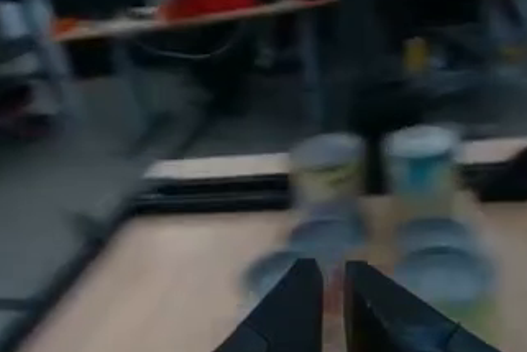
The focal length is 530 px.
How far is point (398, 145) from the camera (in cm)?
48.6
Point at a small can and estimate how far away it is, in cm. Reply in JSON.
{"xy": [417, 145], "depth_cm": 48.2}
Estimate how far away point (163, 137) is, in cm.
370.0
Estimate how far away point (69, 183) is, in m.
3.267
